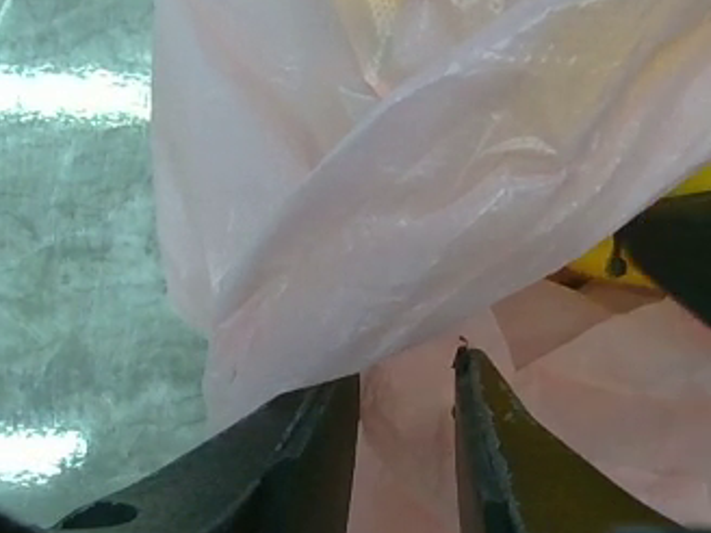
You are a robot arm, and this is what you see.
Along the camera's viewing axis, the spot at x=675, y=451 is 0.206 m out.
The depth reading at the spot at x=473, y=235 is 0.122 m.
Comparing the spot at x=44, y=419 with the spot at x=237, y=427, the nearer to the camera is the spot at x=237, y=427.
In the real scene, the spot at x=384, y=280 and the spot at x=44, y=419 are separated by 0.137 m, point to point.
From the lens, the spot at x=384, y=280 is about 0.124 m away.
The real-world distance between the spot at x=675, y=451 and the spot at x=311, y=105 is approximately 0.123 m.
